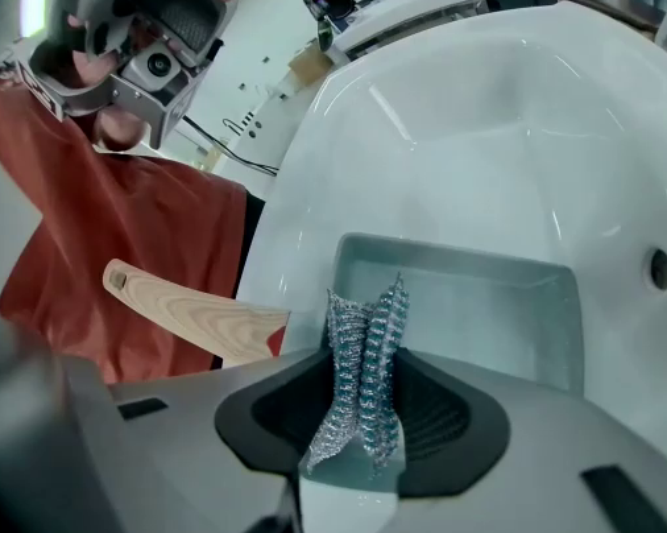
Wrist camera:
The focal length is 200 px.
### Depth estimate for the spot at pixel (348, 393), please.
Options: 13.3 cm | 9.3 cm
9.3 cm

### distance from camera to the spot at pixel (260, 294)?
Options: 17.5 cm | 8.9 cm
17.5 cm

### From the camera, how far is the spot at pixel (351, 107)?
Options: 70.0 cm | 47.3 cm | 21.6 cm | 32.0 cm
21.6 cm

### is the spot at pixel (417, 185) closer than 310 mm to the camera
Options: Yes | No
Yes

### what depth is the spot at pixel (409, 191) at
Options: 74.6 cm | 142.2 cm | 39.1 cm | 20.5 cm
20.5 cm

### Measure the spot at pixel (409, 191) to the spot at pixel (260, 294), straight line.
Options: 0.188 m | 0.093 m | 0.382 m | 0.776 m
0.188 m

